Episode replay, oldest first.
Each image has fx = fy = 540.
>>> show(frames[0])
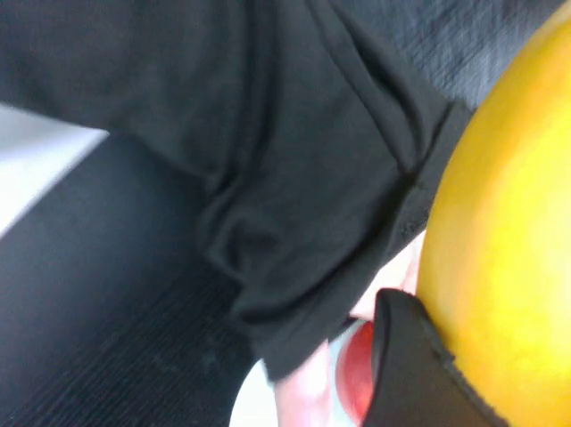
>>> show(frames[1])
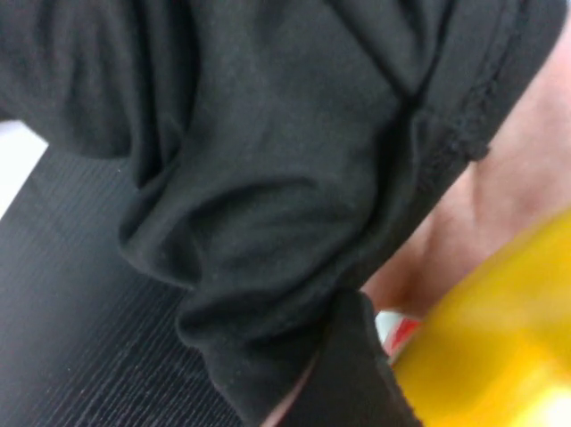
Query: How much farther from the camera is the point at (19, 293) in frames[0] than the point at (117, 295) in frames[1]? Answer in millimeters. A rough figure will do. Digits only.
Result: 54
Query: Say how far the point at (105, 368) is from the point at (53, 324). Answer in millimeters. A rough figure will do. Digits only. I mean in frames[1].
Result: 46
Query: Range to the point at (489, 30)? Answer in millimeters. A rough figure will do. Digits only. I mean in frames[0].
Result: 387
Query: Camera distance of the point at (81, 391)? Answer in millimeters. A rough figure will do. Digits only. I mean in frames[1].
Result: 371
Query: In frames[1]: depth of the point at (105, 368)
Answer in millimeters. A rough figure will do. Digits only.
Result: 367
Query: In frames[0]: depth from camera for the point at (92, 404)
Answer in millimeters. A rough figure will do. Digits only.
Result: 400
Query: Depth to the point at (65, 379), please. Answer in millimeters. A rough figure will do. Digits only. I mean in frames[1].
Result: 372
